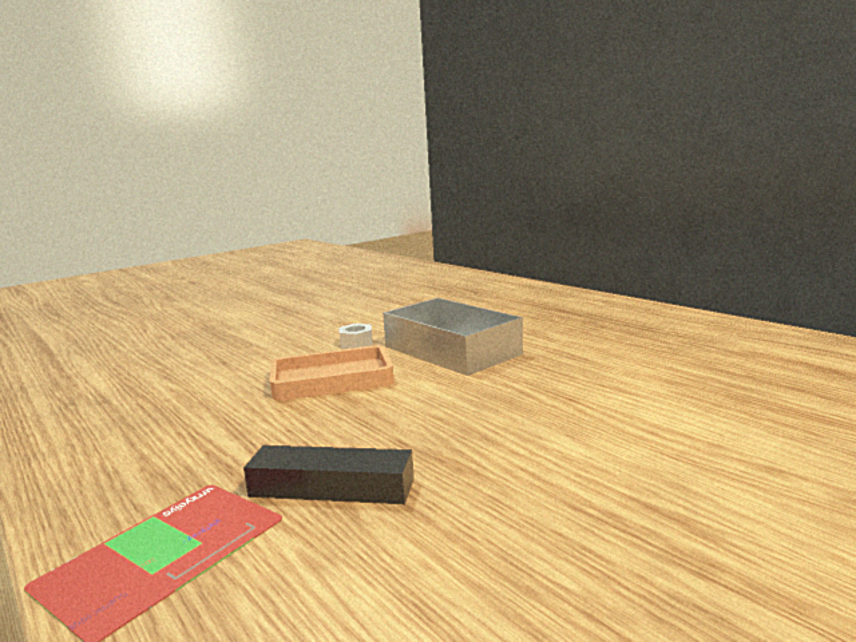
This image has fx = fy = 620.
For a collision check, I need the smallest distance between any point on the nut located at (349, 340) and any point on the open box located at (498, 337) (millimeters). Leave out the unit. 11
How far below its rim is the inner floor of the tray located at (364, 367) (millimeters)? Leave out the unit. 9
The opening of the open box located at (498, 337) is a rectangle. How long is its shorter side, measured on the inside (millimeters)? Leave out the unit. 54
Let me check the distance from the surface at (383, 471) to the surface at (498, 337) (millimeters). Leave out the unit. 183
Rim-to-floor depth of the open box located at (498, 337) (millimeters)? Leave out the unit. 27
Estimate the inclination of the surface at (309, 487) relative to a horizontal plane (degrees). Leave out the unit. 90
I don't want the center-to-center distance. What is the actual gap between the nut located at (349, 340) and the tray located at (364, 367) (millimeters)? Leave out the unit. 30
